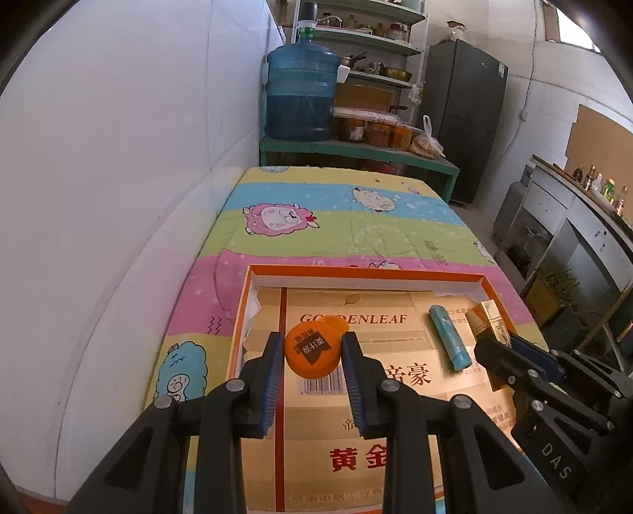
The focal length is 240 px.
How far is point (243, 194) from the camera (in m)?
0.450
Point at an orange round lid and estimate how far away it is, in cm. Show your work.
Position in the image: (313, 352)
Endpoints: (312, 320), (312, 378)
Size in the image = 378 - 320 = 58 px
Actual size ≈ 3.0 cm
Depth = focal length * actual size / size in the image = 240 * 3.0 / 58 = 12.4 cm
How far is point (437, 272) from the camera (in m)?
0.265
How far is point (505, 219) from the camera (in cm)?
127.2
